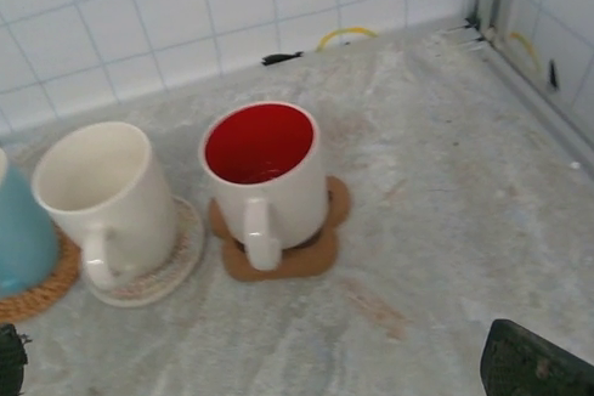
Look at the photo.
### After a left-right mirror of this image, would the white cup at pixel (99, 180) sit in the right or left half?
right

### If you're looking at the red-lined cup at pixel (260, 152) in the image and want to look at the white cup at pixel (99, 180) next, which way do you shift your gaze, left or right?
left

